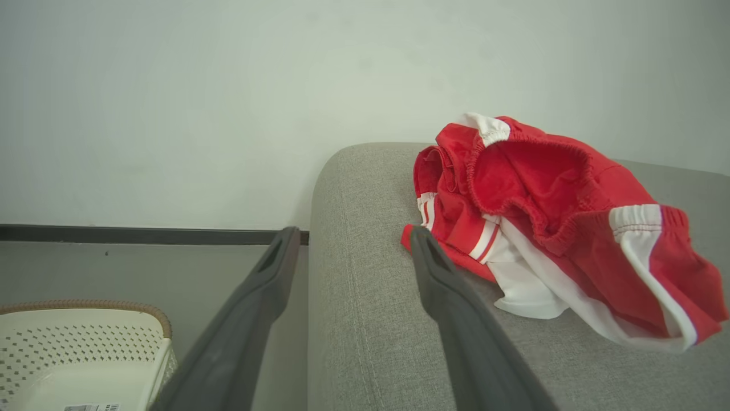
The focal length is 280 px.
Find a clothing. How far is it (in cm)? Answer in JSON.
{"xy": [586, 250], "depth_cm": 18.5}
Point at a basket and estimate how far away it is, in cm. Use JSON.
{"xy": [87, 357], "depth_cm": 44.9}
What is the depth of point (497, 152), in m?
0.237
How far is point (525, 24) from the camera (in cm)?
46.0
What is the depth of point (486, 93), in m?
0.531
